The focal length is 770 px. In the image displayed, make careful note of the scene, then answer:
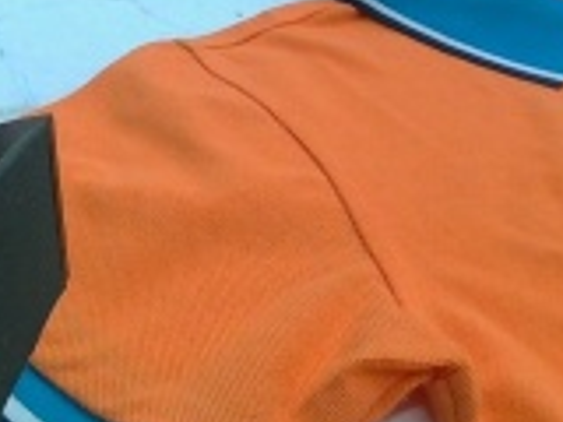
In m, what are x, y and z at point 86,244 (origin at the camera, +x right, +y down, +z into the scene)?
(-0.050, 0.008, 0.197)

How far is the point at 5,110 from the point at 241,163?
90mm

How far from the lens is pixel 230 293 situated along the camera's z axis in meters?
0.192

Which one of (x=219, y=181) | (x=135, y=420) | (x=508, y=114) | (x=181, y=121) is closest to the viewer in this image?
(x=135, y=420)

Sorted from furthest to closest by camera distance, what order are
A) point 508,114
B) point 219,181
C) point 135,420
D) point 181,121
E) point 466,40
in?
1. point 466,40
2. point 508,114
3. point 181,121
4. point 219,181
5. point 135,420

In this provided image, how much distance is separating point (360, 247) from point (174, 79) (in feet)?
0.348

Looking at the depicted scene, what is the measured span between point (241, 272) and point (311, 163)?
5.5cm

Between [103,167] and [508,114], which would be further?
[508,114]

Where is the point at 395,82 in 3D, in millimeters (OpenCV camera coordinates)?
(46, -52, 309)

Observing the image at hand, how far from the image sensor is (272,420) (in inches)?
6.19

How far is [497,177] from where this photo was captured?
0.256 m

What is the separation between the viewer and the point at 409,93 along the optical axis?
30.3 cm

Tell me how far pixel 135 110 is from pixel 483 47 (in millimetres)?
162

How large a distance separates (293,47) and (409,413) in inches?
7.53

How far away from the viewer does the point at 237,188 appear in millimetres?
221

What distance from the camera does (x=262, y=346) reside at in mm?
175

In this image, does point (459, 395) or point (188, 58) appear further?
point (188, 58)

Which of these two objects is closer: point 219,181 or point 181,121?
point 219,181

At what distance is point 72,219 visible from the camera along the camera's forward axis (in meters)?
0.203

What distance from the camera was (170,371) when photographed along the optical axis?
16.5 centimetres

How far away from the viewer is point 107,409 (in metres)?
0.153

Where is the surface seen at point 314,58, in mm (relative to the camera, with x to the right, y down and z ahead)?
(14, -65, 318)

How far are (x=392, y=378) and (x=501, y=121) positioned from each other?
155mm
